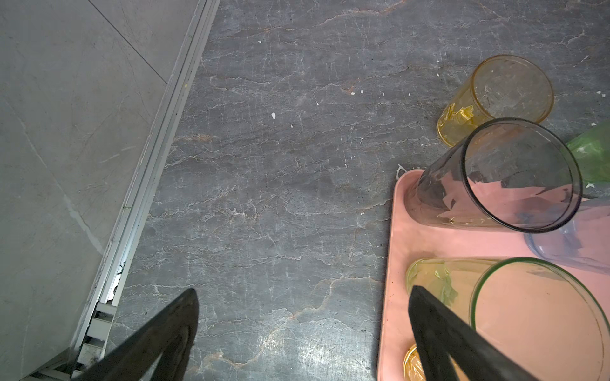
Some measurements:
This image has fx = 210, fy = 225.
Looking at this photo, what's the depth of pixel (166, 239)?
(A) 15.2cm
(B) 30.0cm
B
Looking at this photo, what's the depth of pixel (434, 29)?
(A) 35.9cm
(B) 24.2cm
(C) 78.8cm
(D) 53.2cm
A
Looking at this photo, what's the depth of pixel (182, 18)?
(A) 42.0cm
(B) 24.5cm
A
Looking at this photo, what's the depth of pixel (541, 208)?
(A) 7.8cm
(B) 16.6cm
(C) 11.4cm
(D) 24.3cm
B
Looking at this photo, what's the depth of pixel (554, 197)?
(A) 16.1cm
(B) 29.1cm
A
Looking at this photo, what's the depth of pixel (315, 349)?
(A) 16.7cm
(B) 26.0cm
B
